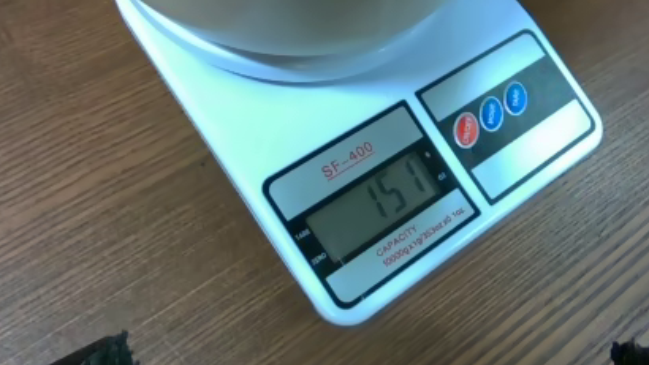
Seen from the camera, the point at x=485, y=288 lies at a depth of 21cm.
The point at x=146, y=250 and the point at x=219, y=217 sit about 3cm from each other.
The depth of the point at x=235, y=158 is 19cm.
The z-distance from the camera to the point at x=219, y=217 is 21cm.
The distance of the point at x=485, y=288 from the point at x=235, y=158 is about 11cm.
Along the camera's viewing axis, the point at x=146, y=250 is 20cm out.
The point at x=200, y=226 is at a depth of 21cm.
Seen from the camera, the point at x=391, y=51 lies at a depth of 21cm.
